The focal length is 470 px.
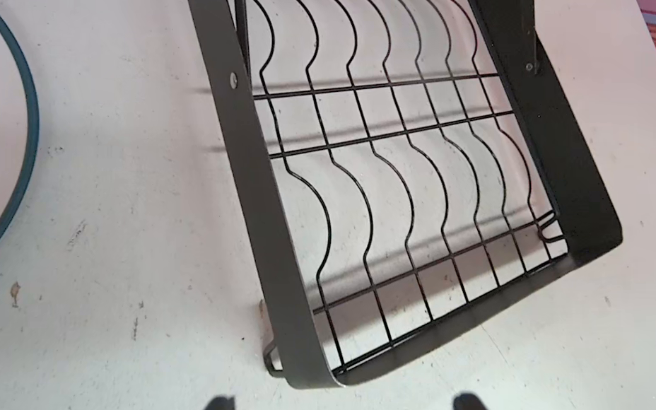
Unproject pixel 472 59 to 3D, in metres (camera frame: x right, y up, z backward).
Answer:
(0.131, 0.123, -0.413)

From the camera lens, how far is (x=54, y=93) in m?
0.26

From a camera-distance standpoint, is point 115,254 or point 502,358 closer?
point 115,254

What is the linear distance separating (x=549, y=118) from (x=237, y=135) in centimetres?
27.8

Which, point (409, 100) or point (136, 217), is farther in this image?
point (409, 100)

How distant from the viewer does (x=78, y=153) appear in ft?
0.86

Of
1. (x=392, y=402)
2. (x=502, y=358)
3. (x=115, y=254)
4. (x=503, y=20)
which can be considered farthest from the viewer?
(x=503, y=20)

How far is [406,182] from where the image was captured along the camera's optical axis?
1.125 feet

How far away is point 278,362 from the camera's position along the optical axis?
28.3cm

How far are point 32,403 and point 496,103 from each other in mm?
380

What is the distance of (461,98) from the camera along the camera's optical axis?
392 millimetres

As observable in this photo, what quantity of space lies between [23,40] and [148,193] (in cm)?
10.5

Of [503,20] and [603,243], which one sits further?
[503,20]

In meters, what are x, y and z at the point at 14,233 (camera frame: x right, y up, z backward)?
(-0.152, -0.012, -0.240)

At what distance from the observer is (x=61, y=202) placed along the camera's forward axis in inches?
9.97

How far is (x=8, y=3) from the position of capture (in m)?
0.27

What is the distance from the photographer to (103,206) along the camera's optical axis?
0.26 metres

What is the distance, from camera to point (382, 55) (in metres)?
0.36

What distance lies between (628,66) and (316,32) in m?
0.50

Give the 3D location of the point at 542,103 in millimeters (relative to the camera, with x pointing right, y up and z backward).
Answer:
(187, 83, -398)

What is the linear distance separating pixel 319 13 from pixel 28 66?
0.613ft

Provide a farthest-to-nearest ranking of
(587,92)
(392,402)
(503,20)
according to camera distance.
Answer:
(587,92)
(503,20)
(392,402)

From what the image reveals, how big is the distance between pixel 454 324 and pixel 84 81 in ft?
0.84
